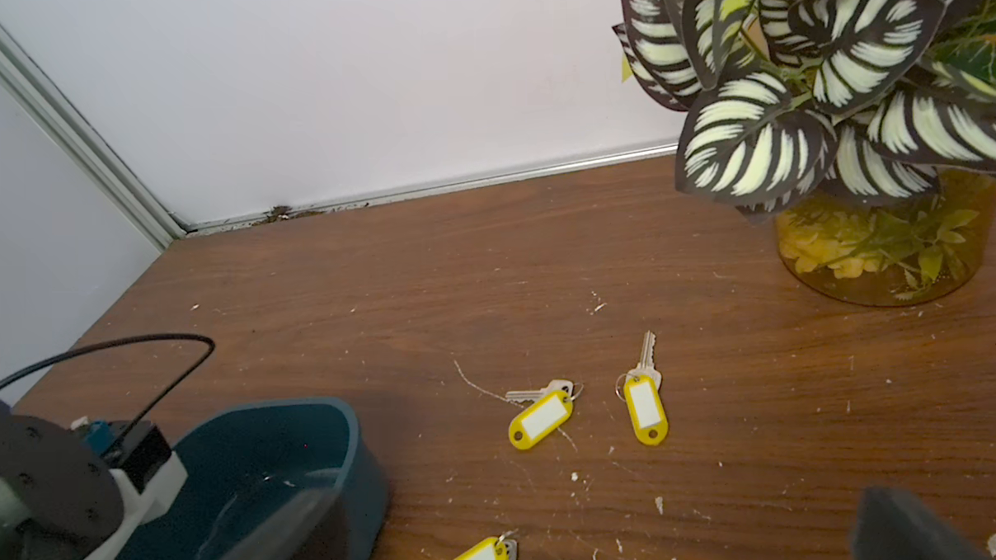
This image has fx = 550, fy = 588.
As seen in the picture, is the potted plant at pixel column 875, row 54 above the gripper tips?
yes

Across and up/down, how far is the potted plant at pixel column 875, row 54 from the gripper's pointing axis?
99 millimetres to the right, 45 millimetres up

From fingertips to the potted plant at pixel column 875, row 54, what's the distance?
177 millimetres

